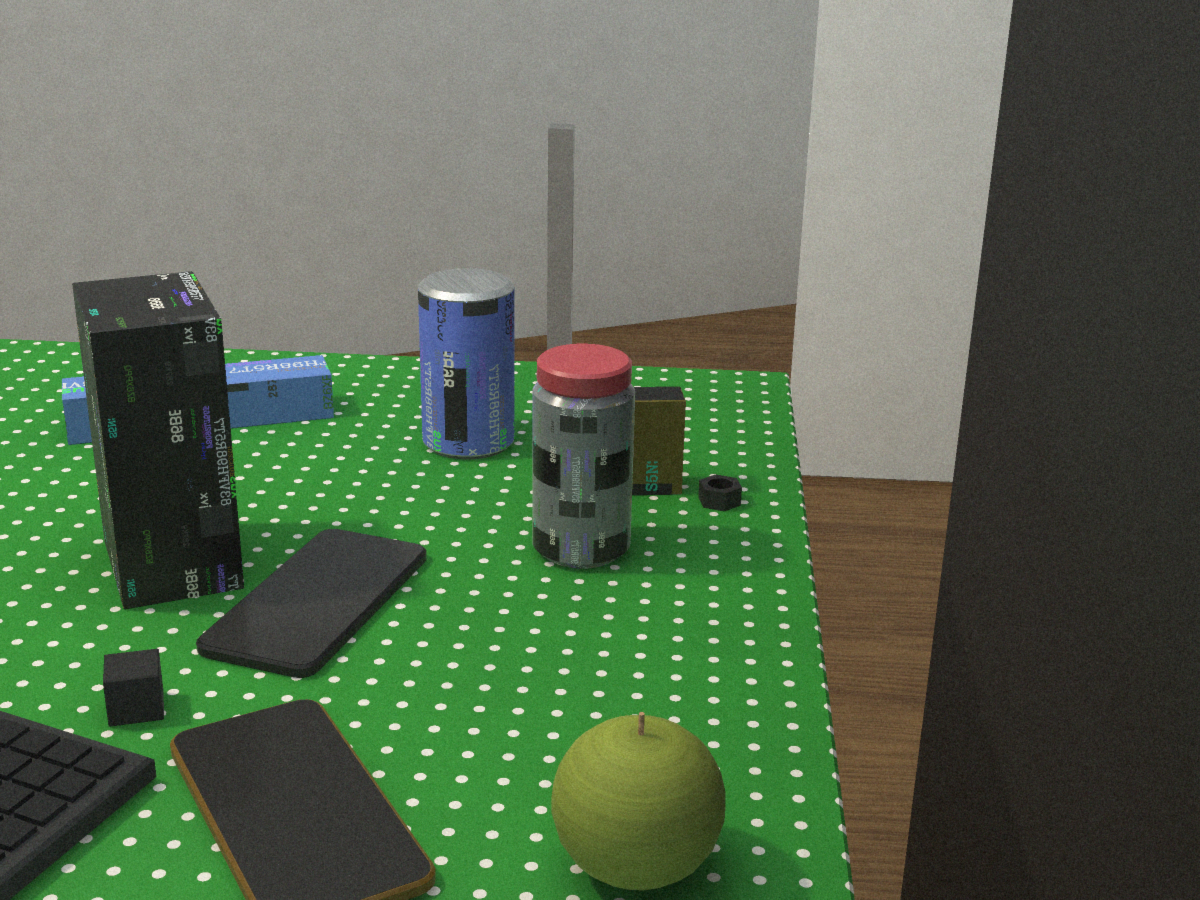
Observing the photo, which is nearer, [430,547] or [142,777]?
[142,777]

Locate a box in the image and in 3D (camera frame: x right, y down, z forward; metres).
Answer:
[160, 436], at (-0.242, -0.007, 0.838)

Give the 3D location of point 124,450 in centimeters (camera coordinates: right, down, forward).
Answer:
(-26.0, 0.0, 83.3)

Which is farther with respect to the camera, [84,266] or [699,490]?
[84,266]

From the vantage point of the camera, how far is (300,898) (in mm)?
637

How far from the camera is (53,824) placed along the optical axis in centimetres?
67.0

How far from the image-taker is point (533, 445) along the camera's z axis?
2.991 ft

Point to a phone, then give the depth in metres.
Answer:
(312, 603), 0.864 metres

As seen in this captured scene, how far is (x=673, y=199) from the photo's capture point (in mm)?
3931

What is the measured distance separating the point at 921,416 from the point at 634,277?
1115 mm

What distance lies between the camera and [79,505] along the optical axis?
991mm

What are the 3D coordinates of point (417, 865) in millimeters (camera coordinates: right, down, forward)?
(-79, 180, 658)

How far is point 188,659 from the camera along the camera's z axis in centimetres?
82.2

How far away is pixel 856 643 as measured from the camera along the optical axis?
8.375ft

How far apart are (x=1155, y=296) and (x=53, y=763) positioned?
57.3 centimetres

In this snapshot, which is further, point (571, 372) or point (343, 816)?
point (571, 372)

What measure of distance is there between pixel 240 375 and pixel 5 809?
0.49 m

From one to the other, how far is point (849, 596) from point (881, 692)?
31.0cm

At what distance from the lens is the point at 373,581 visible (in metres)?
0.89
